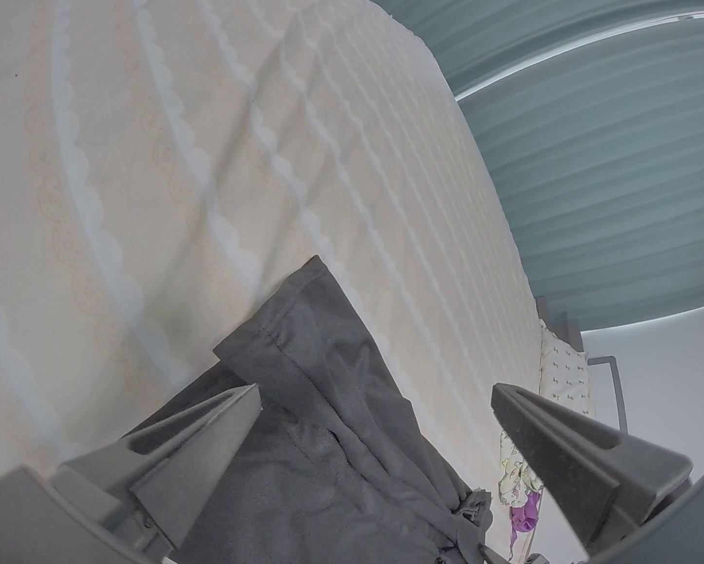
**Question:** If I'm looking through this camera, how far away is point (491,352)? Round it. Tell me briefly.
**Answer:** Measured from the camera, point (491,352) is 52 centimetres away.

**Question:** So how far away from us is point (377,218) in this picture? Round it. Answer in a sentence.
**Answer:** Relative to the camera, point (377,218) sits at a depth of 30 centimetres.

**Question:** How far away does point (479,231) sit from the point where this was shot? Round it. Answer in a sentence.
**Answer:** The distance between the camera and point (479,231) comes out to 62 centimetres.

